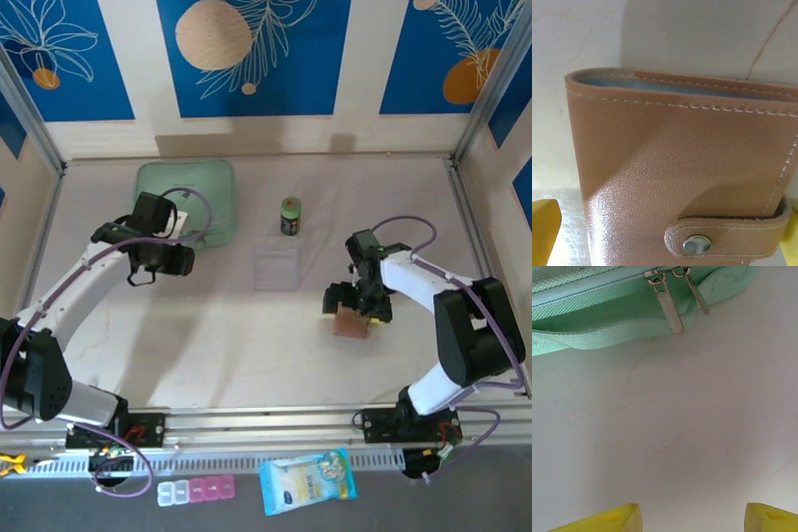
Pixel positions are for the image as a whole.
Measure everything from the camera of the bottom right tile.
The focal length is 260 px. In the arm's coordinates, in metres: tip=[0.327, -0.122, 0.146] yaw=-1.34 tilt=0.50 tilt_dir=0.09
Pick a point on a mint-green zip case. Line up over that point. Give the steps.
Mint-green zip case: at (576, 302)
Where the gripper would land: (682, 468)
Error right in the picture: about -0.061 m
Error up in the picture: about 0.106 m
Picture right, in the arm's axes = (cos(yaw), sin(yaw)) = (cos(-1.34), sin(-1.34)) = (0.229, -0.973)
Picture up, in the arm's axes = (-sin(yaw), cos(yaw)) = (0.973, 0.229)
Move = error right * picture right + error up * picture up = -0.061 * (0.229, -0.973) + 0.106 * (0.973, 0.229) = (0.089, 0.084) m
Goal = tip + move = (0.327, -0.122) + (0.089, 0.084) = (0.416, -0.038) m
Length of the move = sqrt(0.089^2 + 0.084^2) = 0.122 m
Lined up before moving (within 0.02 m)? 0.122 >= 0.02, so no
